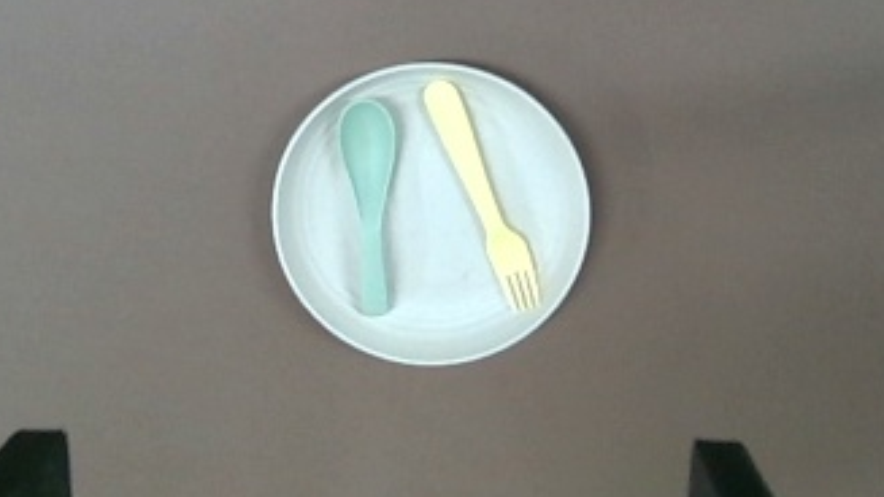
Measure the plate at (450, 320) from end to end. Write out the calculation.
Actual span: about 20.1 cm
Endpoints: (271, 213), (587, 213)
Span in pixels = 587 - 271 = 316 px
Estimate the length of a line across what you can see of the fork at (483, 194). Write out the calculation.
Actual span: about 16.2 cm
Endpoints: (436, 82), (532, 308)
Span in pixels = sqrt((532 - 436)^2 + (308 - 82)^2) = 246 px
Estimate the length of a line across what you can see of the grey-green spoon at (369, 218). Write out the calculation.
Actual span: about 14.1 cm
Endpoints: (369, 101), (369, 314)
Span in pixels = 314 - 101 = 213 px
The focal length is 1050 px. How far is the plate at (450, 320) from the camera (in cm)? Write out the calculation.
Distance = focal length * actual span / span in pixels = 1050 * 20.1 / 316 = 66.8 cm
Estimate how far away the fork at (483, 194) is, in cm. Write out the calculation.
Distance = focal length * actual span / span in pixels = 1050 * 16.2 / 246 = 69.1 cm
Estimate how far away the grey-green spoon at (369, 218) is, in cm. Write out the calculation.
Distance = focal length * actual span / span in pixels = 1050 * 14.1 / 213 = 69.5 cm
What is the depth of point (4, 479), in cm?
13.3
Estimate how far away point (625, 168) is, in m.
0.671
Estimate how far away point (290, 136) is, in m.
0.667
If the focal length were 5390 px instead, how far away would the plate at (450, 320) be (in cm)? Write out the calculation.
Distance = focal length * actual span / span in pixels = 5390 * 20.1 / 316 = 342.8 cm
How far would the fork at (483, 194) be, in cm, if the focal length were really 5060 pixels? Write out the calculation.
Distance = focal length * actual span / span in pixels = 5060 * 16.2 / 246 = 333.2 cm
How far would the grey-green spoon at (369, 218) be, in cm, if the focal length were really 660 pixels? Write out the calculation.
Distance = focal length * actual span / span in pixels = 660 * 14.1 / 213 = 43.7 cm
